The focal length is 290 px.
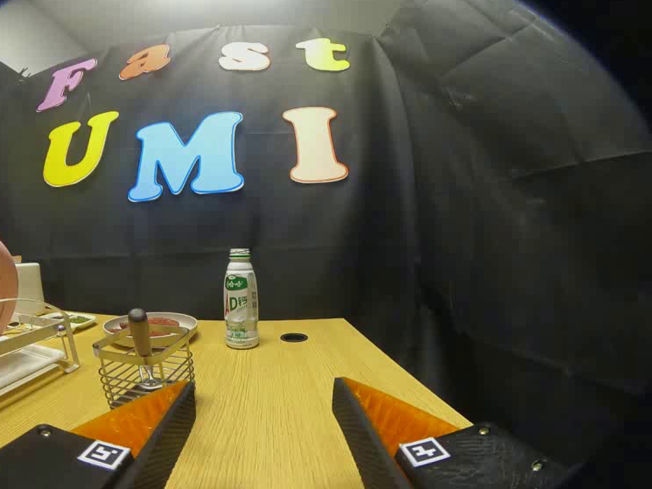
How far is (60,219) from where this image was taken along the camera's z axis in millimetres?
587

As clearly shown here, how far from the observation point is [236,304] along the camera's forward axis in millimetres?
459

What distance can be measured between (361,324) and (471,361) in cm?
32.3

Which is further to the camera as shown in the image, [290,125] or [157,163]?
[290,125]

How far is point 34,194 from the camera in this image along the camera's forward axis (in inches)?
22.06

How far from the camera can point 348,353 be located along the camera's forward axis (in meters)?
0.440

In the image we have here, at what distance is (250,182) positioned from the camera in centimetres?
72.6

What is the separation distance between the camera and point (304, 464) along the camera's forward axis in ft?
0.493

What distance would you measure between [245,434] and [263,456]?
1.45 inches

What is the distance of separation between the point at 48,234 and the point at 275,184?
73.1 cm

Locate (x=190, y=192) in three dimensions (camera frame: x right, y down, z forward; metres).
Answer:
(-0.352, -0.169, 0.692)

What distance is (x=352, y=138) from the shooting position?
2.586 ft

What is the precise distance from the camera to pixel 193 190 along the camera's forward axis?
0.694 metres

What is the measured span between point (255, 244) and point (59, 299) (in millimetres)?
648

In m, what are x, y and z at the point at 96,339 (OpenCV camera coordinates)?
(-0.430, 0.204, 0.388)

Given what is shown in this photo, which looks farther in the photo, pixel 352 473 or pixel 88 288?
pixel 88 288

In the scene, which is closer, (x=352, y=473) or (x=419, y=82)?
(x=352, y=473)
